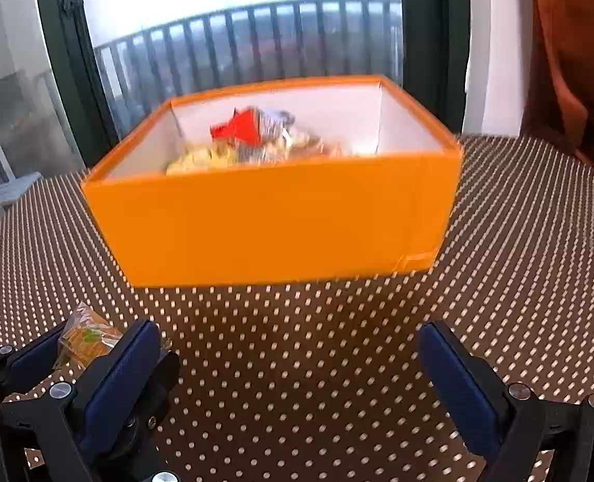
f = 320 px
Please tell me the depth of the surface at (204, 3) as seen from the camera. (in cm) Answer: 50.5 centimetres
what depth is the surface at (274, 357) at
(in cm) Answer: 22.5 centimetres
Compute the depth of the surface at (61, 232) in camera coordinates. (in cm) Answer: 37.7 centimetres
